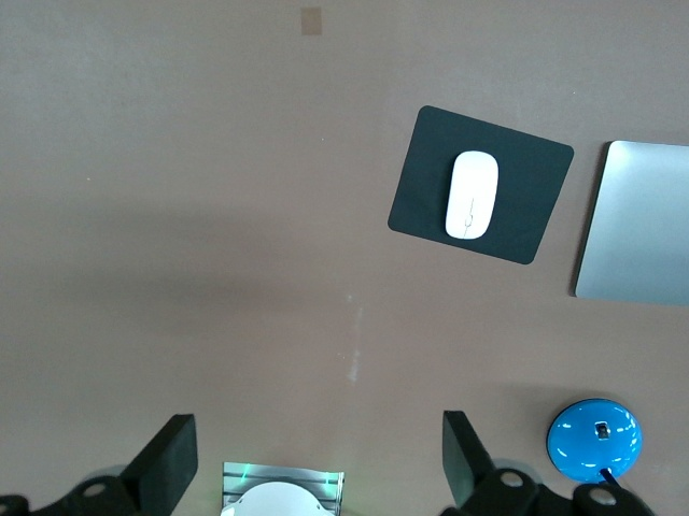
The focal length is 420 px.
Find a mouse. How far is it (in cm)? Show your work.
Location: (475, 171)
Opposite edges: (466, 238), (478, 151)
Size in pixels = √((478 - 466)² + (238 - 151)²) = 88 px
Actual size ≈ 11.1 cm
Depth = focal length · actual size / size in pixels = 420 · 11.1 / 88 = 53.0 cm
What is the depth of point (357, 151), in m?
0.53
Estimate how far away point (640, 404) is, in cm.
63.1
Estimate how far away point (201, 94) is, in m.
0.51
